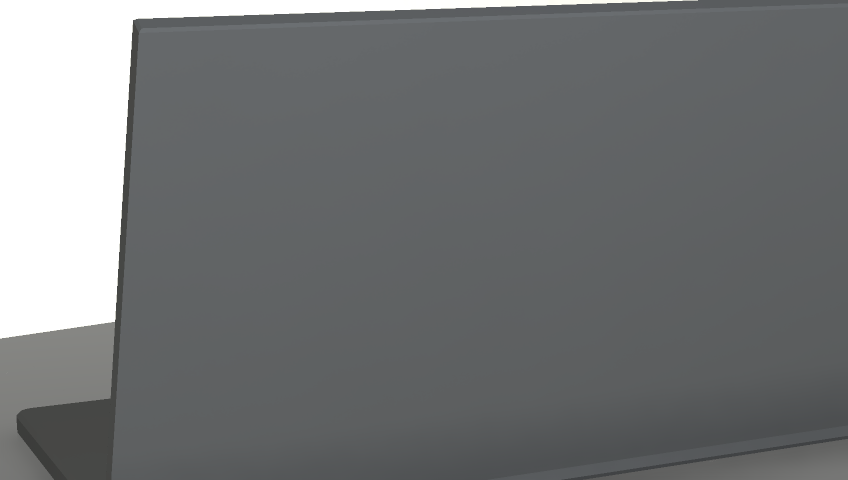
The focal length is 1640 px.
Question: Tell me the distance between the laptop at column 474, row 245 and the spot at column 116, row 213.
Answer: It comes to 2.575 meters.

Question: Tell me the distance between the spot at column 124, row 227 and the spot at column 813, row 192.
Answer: It comes to 0.267 meters.

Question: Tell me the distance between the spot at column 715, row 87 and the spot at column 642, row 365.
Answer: It comes to 0.128 meters.

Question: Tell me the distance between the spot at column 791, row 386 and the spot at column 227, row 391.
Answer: It comes to 0.253 meters.

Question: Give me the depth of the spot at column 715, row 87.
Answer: 0.583 meters, roughly.

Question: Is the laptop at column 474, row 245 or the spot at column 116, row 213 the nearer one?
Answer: It looks like the laptop at column 474, row 245 is nearer.

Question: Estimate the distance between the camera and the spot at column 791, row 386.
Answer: The camera is 0.698 meters from the spot at column 791, row 386.

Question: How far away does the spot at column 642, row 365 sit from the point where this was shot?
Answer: It's 0.656 meters away.

